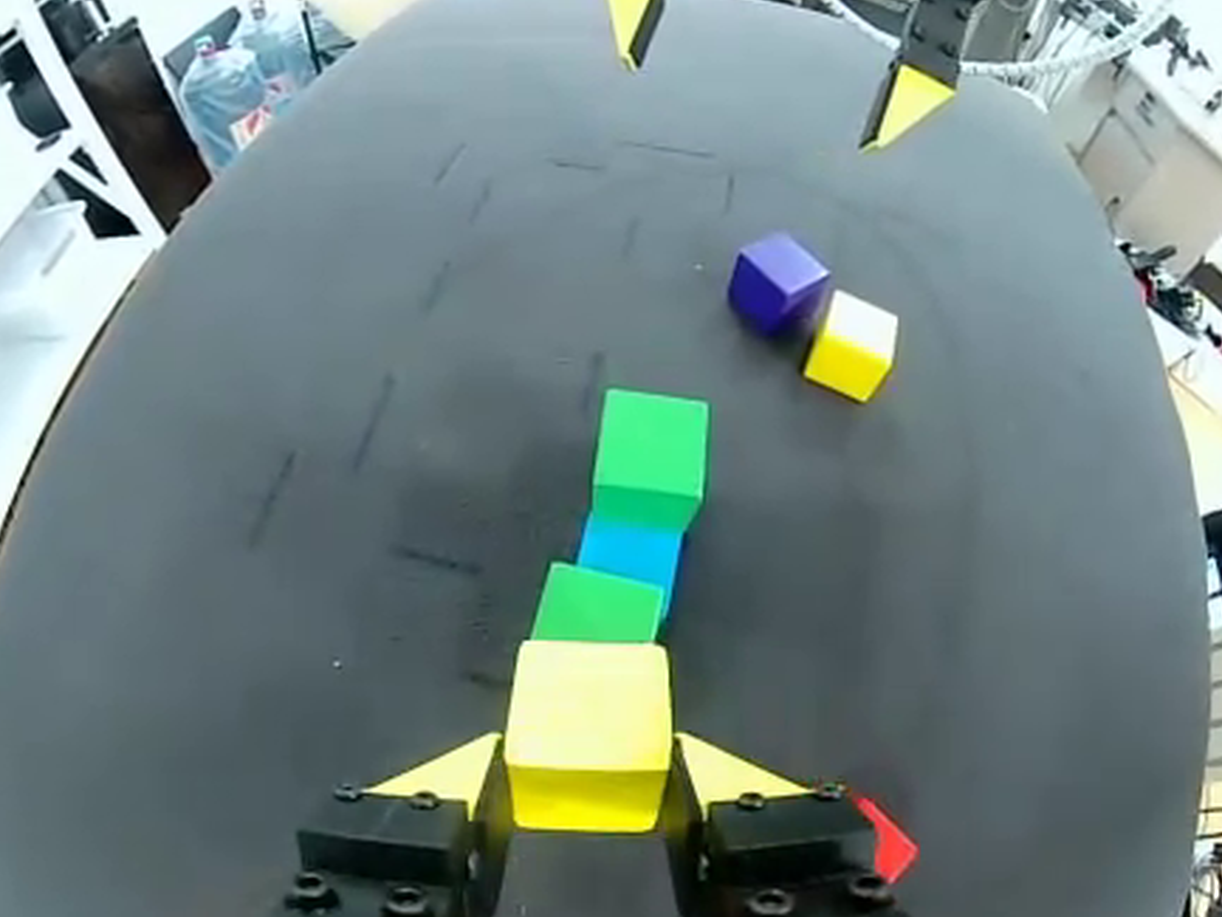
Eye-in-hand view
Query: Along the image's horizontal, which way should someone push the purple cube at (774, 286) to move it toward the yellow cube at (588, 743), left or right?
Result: left
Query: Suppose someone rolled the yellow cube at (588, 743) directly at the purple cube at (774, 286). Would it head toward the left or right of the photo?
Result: right
